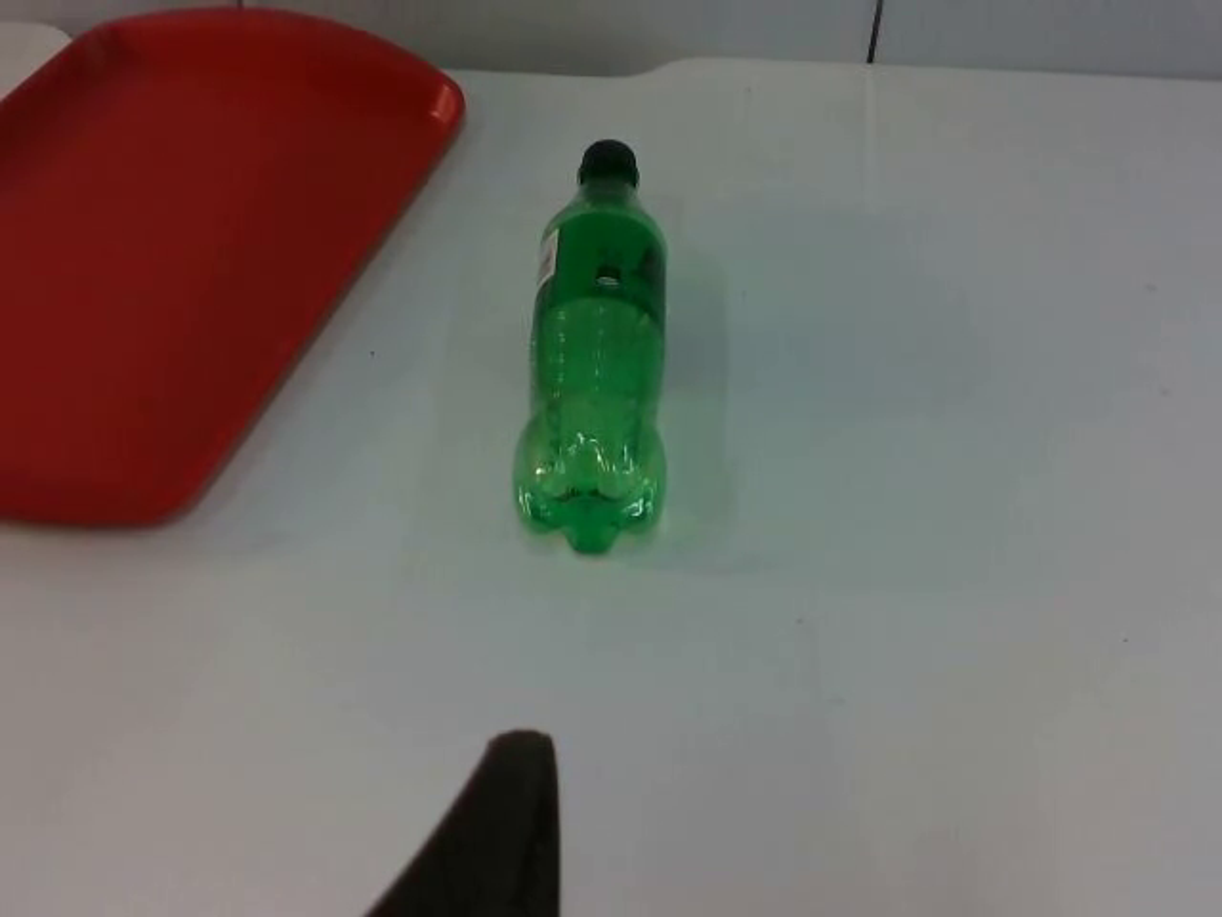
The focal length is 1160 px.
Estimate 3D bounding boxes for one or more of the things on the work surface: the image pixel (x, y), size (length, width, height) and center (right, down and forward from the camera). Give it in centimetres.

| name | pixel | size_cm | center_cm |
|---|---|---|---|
| green plastic bottle | [590, 467] | [23.1, 5.8, 6.0] | [-0.2, -6.4, 53.4] |

